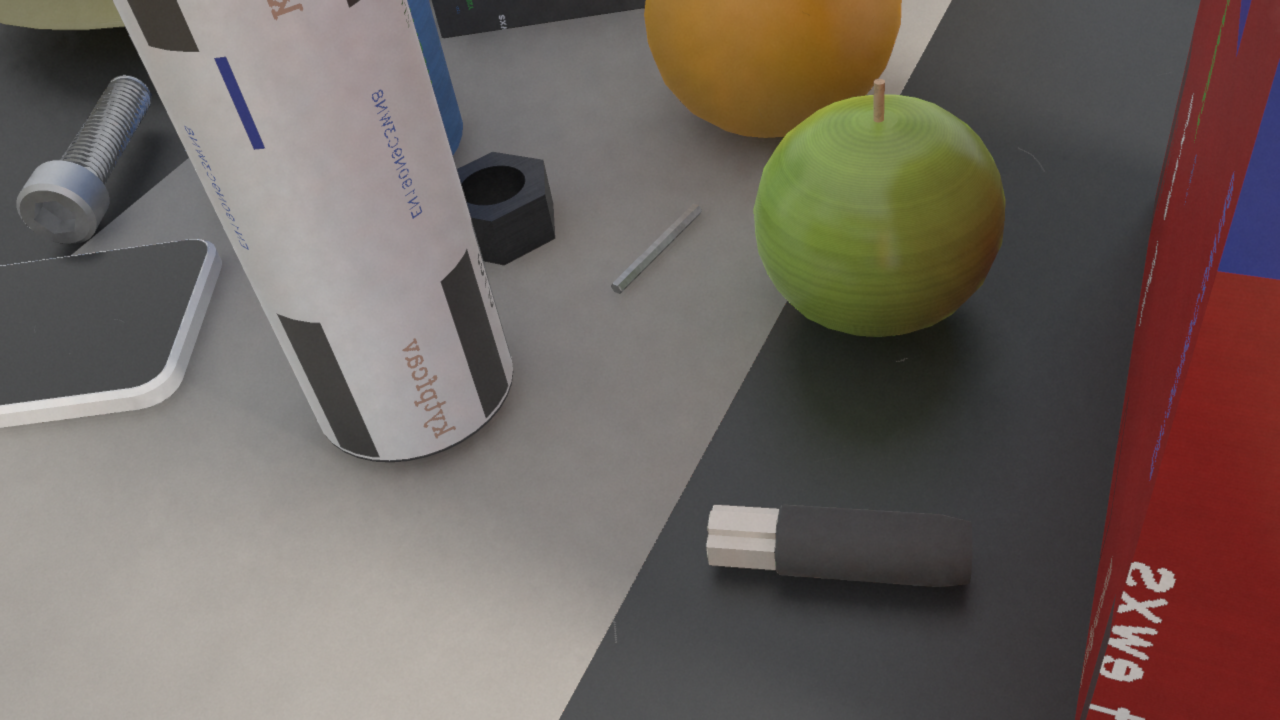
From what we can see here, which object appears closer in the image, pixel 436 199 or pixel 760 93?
pixel 436 199

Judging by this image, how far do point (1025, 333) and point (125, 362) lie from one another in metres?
0.246

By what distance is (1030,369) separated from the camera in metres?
0.280

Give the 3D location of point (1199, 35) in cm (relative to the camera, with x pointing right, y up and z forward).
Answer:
(12.5, 7.2, 25.0)

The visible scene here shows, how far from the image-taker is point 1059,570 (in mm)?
238

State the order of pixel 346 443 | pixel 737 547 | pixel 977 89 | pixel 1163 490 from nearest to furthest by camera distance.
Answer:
pixel 1163 490, pixel 737 547, pixel 346 443, pixel 977 89

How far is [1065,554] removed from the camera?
24.1cm

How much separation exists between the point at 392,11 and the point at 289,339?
0.081m

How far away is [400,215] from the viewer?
0.775 feet

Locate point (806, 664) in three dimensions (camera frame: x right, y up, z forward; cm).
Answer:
(3.4, -6.3, 23.0)

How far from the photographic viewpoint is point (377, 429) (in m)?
0.271

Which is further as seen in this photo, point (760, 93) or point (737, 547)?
point (760, 93)

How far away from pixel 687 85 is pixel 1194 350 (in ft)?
0.773

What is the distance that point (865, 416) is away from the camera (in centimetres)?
27.6

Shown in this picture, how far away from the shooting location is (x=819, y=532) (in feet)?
0.778

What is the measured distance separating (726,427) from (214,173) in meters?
0.132

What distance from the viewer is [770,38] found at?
0.318 meters
